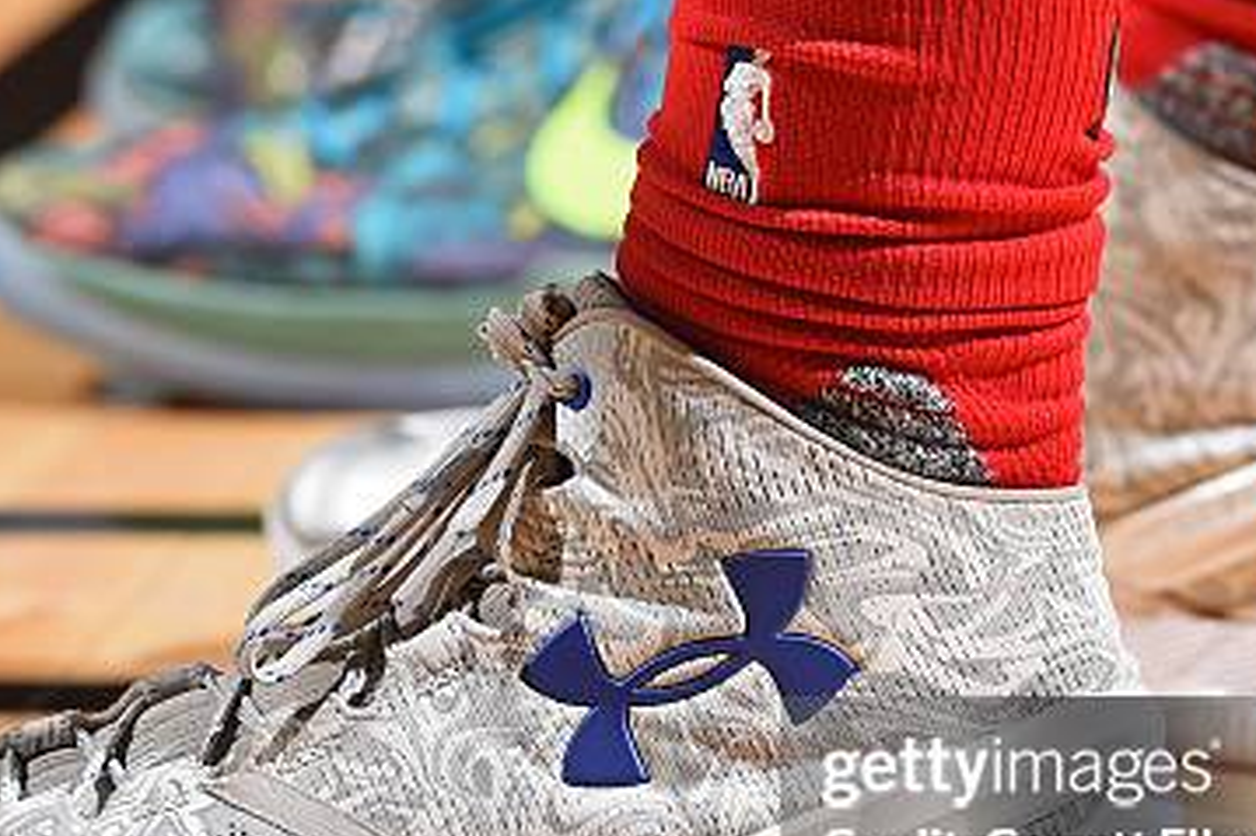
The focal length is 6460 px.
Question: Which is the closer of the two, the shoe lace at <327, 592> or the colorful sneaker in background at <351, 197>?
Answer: the shoe lace

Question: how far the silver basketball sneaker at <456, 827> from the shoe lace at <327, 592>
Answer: 0.07 m

